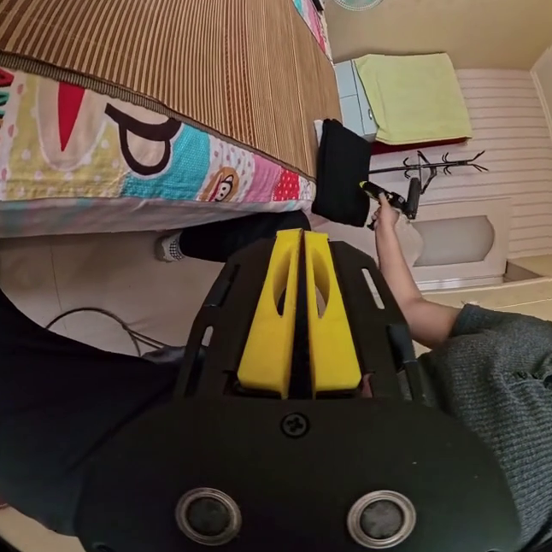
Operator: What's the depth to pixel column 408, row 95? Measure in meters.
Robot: 1.86
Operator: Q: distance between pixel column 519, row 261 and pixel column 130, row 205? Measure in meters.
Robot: 3.64
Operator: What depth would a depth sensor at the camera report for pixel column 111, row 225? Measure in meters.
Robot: 0.42
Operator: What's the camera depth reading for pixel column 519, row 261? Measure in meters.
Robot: 2.02
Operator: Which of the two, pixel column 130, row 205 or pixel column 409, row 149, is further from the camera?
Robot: pixel column 409, row 149
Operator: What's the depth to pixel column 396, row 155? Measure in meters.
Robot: 2.39
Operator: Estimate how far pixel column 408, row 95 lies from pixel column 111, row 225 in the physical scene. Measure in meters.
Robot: 2.93
